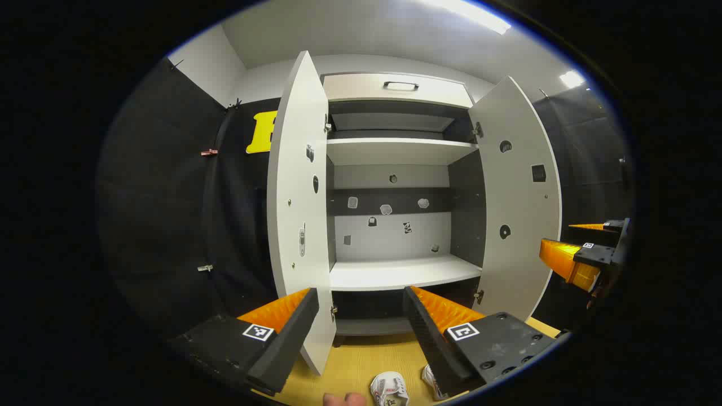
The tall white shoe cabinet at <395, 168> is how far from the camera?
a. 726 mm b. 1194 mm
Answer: a.
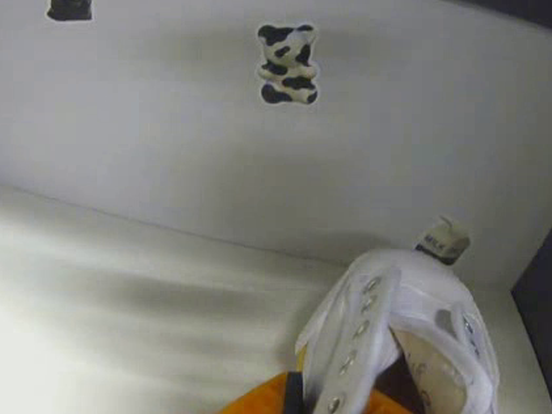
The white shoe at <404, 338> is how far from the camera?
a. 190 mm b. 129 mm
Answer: b.
